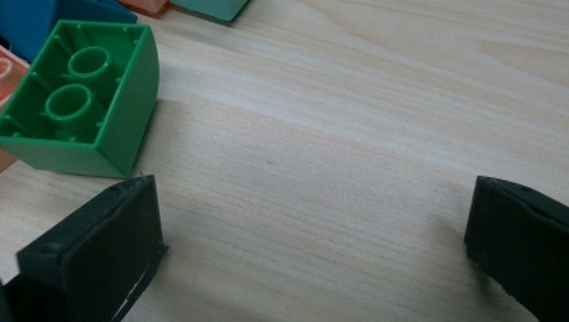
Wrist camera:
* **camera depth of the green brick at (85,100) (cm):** 10.0
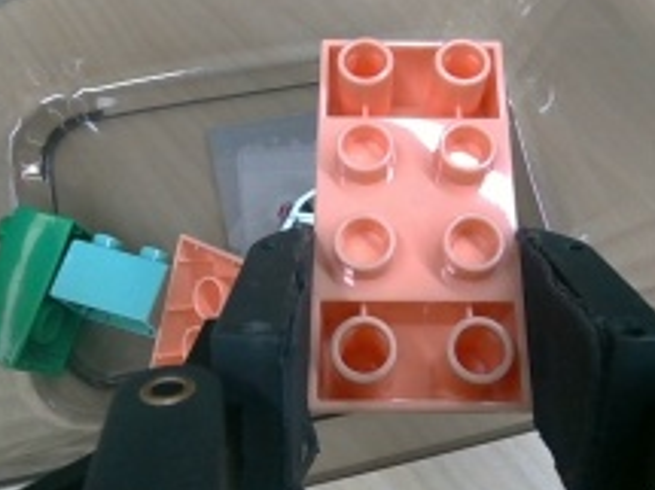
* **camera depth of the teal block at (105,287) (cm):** 20.2
